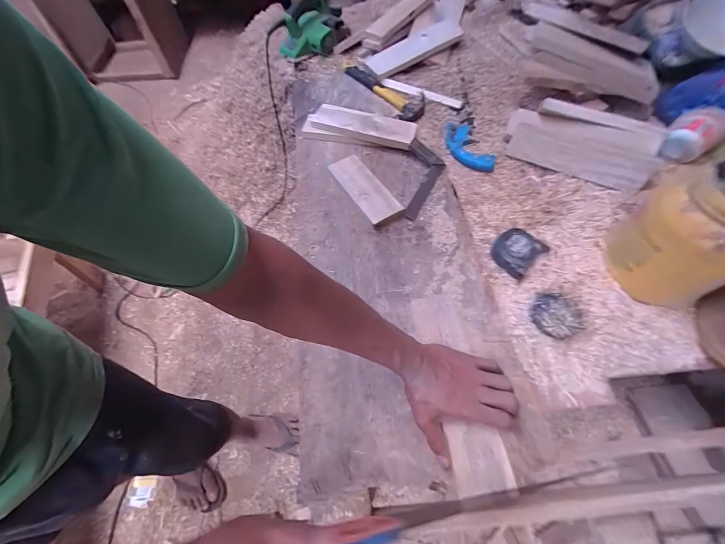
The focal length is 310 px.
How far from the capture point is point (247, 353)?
4.164ft

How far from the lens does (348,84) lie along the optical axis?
87.6cm

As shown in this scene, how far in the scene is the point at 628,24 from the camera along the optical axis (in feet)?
2.515

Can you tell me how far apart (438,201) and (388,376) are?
386mm

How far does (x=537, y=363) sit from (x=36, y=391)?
77.2cm

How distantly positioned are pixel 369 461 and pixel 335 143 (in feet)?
2.182

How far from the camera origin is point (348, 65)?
88.0 centimetres

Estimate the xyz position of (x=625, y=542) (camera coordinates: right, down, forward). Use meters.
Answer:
(0.577, 0.594, 0.671)

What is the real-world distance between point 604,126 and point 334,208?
0.605m

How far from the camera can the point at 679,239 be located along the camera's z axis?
0.421m

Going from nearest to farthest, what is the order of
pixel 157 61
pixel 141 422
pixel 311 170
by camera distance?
pixel 141 422 < pixel 311 170 < pixel 157 61

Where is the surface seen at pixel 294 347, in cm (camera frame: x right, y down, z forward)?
(-28.5, 31.4, 128.0)

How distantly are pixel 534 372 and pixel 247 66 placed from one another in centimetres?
130.8

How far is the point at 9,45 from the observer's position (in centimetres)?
12.8

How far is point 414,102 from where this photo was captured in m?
0.809

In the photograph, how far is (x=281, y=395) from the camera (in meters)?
1.184

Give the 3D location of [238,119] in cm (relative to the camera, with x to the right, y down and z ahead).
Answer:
(-51.2, -63.0, 126.5)

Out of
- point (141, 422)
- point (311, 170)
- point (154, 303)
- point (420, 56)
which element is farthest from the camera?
point (154, 303)

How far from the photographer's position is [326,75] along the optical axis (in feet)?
2.913

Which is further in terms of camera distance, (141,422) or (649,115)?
(649,115)

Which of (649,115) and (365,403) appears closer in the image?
(365,403)

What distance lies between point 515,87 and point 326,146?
518 mm

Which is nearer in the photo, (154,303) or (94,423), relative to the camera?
(94,423)
